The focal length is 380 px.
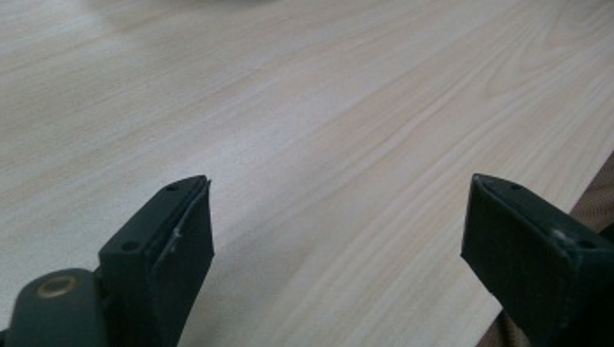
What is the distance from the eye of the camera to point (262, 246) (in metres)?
0.139

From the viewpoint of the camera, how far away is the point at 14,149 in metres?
0.128

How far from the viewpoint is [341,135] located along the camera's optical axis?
0.171 meters

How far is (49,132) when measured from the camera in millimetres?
134

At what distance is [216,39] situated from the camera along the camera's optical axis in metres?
0.174

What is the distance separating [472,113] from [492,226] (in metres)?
0.133

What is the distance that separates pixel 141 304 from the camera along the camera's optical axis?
66mm

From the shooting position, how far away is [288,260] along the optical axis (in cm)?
14.0

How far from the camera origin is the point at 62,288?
0.061m

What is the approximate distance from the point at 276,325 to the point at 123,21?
141mm

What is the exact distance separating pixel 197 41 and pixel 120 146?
0.062 meters

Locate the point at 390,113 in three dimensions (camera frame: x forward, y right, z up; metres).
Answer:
(0.186, 0.041, 0.030)

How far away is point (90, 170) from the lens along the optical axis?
13.2 centimetres

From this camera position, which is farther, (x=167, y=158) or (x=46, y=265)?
(x=167, y=158)

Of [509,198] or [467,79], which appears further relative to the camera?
[467,79]

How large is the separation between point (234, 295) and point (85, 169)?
0.226 ft

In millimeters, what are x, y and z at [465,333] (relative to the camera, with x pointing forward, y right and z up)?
(149, 62, -63)

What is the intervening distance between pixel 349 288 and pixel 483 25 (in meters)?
0.195

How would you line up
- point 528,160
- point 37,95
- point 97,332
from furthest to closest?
point 528,160
point 37,95
point 97,332

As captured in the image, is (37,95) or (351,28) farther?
(351,28)

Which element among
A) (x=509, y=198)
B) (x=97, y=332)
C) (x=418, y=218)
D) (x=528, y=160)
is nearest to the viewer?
(x=97, y=332)

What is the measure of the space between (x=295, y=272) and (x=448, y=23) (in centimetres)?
18.2

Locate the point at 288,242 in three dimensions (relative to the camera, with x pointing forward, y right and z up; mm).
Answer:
(143, -7, -26)
